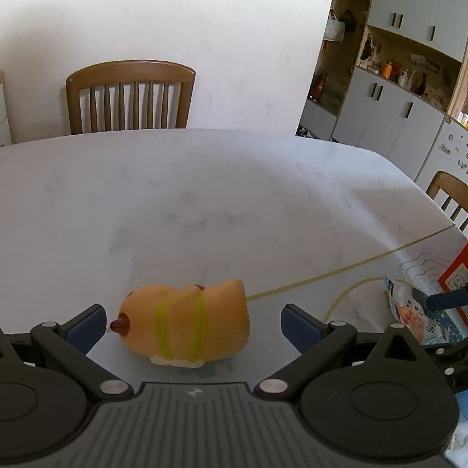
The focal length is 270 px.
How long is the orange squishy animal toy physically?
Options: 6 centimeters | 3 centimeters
6 centimeters
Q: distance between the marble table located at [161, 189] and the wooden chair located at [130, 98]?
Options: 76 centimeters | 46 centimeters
76 centimeters
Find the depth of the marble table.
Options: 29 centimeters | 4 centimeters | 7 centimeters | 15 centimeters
29 centimeters
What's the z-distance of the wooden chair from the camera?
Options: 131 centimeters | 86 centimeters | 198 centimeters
86 centimeters
